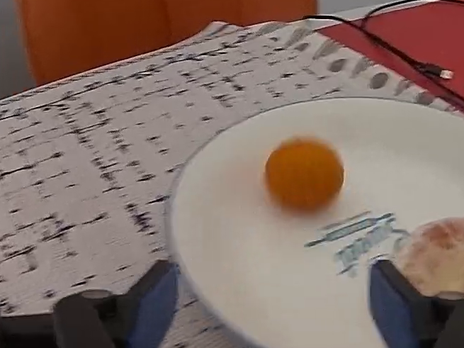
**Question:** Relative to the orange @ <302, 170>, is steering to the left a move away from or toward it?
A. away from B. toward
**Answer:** A. away from

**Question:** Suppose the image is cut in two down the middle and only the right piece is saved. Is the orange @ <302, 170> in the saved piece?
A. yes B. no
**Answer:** A. yes

